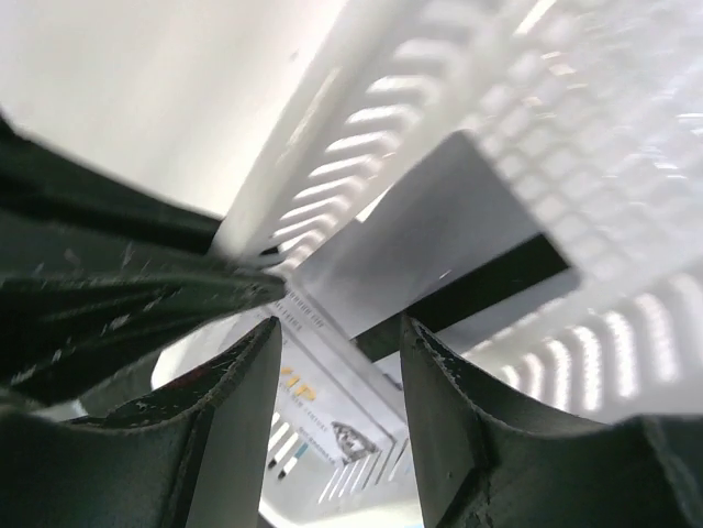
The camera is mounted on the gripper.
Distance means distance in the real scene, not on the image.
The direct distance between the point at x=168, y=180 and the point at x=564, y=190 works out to 11.2 inches.
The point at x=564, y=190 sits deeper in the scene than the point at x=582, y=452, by 2.7 inches.
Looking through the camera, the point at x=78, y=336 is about 4.6 inches away.
